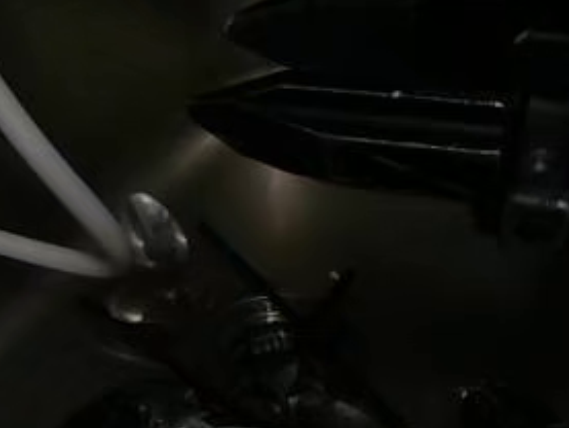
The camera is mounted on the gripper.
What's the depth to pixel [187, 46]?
54 centimetres
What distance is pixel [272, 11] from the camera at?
19 centimetres
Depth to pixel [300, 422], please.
44 centimetres
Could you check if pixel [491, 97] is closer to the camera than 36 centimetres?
Yes
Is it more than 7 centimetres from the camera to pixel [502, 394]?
Yes
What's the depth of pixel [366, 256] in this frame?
54 centimetres
